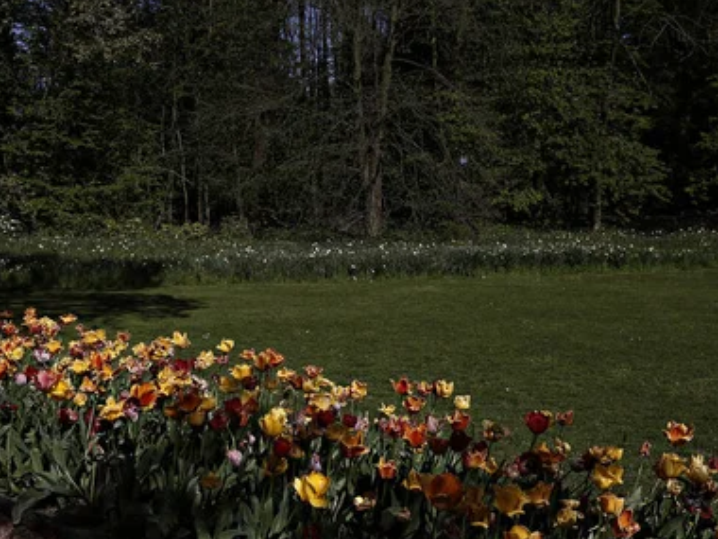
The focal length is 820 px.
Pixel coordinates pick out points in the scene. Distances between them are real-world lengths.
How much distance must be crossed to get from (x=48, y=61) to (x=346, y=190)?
8.21 m

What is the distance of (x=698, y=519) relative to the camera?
2.31 metres

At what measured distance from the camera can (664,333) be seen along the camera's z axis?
7.71 metres

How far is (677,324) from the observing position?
27.1 ft

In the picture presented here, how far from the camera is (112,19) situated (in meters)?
18.8

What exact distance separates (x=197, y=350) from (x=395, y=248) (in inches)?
333

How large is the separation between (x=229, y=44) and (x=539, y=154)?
9147mm

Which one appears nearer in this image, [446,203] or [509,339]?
[509,339]

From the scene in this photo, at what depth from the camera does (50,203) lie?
1911 centimetres

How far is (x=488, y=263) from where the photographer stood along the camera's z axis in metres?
13.7

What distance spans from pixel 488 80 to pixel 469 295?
471 inches

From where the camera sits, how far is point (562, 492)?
2.52 meters

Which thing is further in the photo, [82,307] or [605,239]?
[605,239]

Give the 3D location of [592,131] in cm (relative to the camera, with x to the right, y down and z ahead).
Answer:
(651, -385, 2319)

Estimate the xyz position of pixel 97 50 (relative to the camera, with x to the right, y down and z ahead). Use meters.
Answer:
(-6.13, -5.13, 18.92)

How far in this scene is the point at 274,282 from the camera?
1268 cm

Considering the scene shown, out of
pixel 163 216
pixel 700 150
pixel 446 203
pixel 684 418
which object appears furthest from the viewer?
pixel 700 150

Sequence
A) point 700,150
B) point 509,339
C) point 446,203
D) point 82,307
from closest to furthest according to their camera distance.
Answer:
point 509,339 < point 82,307 < point 446,203 < point 700,150

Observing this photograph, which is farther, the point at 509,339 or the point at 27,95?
the point at 27,95

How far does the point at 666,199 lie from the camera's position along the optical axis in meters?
23.8

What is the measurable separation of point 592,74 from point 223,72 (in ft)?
33.8

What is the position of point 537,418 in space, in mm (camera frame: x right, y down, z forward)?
(489, 410, 2259)

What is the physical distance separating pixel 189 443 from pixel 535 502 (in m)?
1.40
